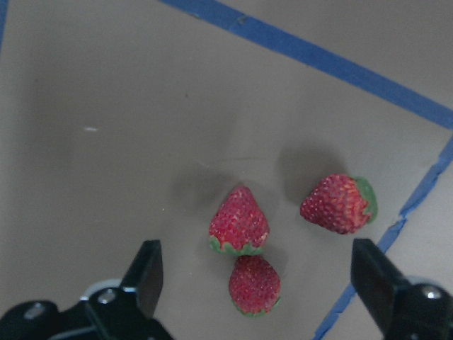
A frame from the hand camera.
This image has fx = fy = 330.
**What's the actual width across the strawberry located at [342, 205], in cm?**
3.4 cm

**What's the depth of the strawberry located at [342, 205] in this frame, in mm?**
166 mm

